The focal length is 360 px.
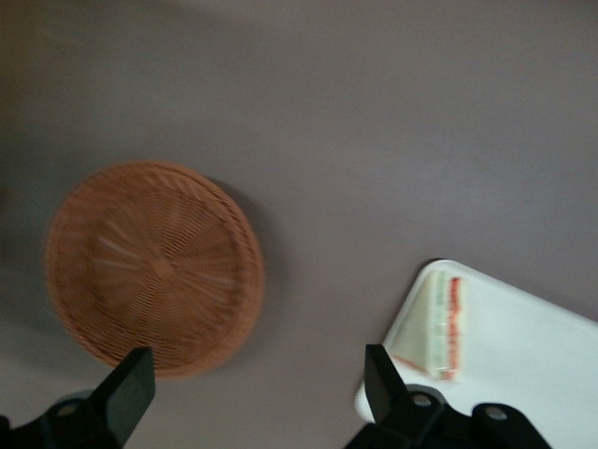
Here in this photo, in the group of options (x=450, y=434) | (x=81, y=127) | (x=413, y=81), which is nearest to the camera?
(x=450, y=434)

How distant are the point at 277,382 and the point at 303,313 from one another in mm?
114

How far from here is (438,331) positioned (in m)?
0.511

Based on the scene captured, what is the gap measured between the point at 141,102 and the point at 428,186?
40.6 cm

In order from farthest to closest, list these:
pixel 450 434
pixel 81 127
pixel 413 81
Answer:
pixel 81 127 > pixel 413 81 > pixel 450 434

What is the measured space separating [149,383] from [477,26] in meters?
0.528

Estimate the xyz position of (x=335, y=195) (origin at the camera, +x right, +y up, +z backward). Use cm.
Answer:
(4.7, 4.7, -49.5)

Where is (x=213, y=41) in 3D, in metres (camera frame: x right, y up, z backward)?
(-0.116, 0.247, -0.475)

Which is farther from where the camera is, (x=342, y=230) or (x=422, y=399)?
(x=342, y=230)

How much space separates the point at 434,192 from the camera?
19.16 inches

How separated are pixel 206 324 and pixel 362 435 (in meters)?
0.467

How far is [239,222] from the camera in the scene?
1.493 feet

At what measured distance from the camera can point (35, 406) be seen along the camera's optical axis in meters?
0.568

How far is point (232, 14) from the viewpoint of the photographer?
0.470 metres

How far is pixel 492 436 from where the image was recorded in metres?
0.088

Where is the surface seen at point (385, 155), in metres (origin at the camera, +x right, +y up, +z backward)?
(0.112, 0.098, -0.484)

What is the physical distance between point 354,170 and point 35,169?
1.485 ft

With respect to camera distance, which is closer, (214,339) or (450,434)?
(450,434)

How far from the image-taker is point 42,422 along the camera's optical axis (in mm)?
92

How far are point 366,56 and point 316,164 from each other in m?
0.152

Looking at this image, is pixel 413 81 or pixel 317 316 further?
pixel 317 316

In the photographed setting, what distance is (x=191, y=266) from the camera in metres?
0.509

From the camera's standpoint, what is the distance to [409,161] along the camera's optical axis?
19.02 inches
